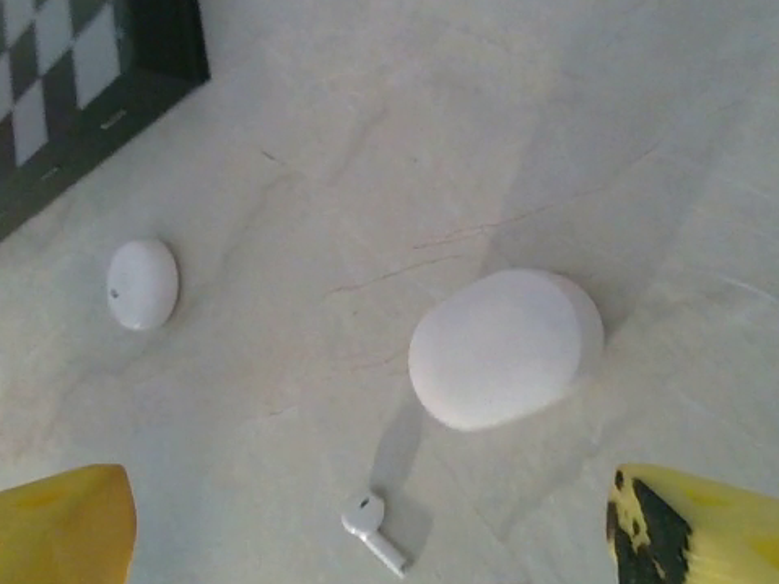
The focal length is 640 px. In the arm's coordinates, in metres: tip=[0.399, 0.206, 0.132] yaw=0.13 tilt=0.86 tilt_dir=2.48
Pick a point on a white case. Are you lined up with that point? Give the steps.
White case: pixel (506, 350)
Spot straight below the gripper: (633, 411)
Error right in the image ≈ -0.026 m
Error up in the image ≈ 0.019 m
Image right, in the arm's axes = (cos(yaw), sin(yaw)) = (cos(0.13), sin(0.13)) = (0.992, 0.130)
Image up, in the arm's axes = (-sin(yaw), cos(yaw)) = (-0.130, 0.992)
Move = error right × image right + error up × image up = -0.026 × (0.992, 0.130) + 0.019 × (-0.130, 0.992) = (-0.028, 0.015) m
Goal = tip + move = (0.399, 0.206) + (-0.028, 0.015) = (0.371, 0.221) m
Distance to move = √((-0.028)² + 0.015²) = 0.032 m
Lined up (within 0.02 m)? 0.032 ≥ 0.02, so no
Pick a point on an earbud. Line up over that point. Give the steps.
Earbud: pixel (368, 518)
Spot straight below the gripper: (633, 411)
Error right in the image ≈ -0.096 m
Error up in the image ≈ -0.044 m
Image right, in the arm's axes = (cos(yaw), sin(yaw)) = (cos(0.13), sin(0.13)) = (0.992, 0.130)
Image up, in the arm's axes = (-sin(yaw), cos(yaw)) = (-0.130, 0.992)
Move = error right × image right + error up × image up = -0.096 × (0.992, 0.130) + (-0.044) × (-0.130, 0.992) = (-0.090, -0.056) m
Goal = tip + move = (0.399, 0.206) + (-0.090, -0.056) = (0.309, 0.150) m
Distance to move = √((-0.090)² + (-0.056)²) = 0.106 m
Lined up to begin with (within 0.02 m)? 0.106 ≥ 0.02, so no
